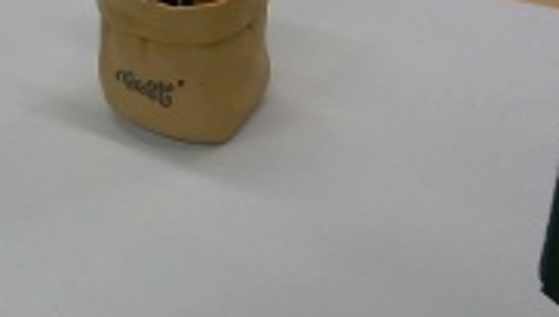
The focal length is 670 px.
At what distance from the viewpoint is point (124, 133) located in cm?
32.6

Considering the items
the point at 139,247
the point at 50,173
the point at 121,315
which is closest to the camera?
the point at 121,315

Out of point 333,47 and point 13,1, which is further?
point 13,1

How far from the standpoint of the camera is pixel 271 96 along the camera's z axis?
0.348 m

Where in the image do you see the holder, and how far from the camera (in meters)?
[185, 53], 0.281 meters

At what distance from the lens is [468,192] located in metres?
0.298

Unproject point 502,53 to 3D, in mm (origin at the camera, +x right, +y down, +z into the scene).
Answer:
(118, -57, 374)

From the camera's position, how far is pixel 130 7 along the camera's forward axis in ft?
0.904

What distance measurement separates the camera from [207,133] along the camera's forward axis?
1.018ft

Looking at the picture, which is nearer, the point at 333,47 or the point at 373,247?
the point at 373,247

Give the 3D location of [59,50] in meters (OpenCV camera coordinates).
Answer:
(-0.131, -0.064, 0.382)

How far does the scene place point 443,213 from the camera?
28.9 centimetres

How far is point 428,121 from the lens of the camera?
0.332 meters

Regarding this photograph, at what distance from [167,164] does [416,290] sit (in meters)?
0.123

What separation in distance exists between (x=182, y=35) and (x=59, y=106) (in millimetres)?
105

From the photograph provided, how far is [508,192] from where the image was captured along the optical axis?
298mm

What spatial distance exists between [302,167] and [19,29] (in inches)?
8.40

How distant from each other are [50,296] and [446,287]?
15.0 centimetres
